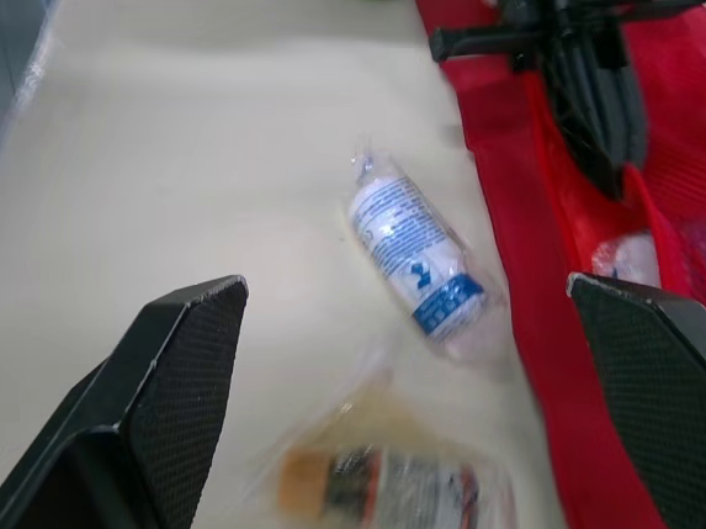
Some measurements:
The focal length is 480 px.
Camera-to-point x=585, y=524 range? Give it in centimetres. Looks like 15.5 cm.
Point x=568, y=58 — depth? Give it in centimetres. The camera is 18.3 cm from point x=568, y=58.
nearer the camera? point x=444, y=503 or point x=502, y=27 Point x=444, y=503, I think.
